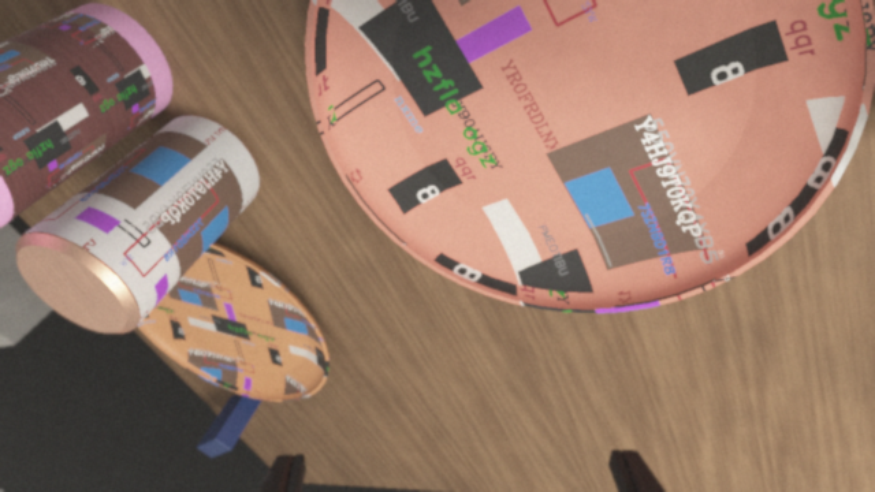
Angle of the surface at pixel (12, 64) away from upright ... 0 degrees
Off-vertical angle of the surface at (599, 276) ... 62 degrees
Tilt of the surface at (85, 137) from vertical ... 0 degrees
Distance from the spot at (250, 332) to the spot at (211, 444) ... 4.8 inches
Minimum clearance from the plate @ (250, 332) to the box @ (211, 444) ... 0.4 inches
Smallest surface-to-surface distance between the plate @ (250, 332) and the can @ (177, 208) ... 1.2 inches
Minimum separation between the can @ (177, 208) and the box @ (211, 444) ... 9.1 inches
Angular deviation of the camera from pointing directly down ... 44 degrees
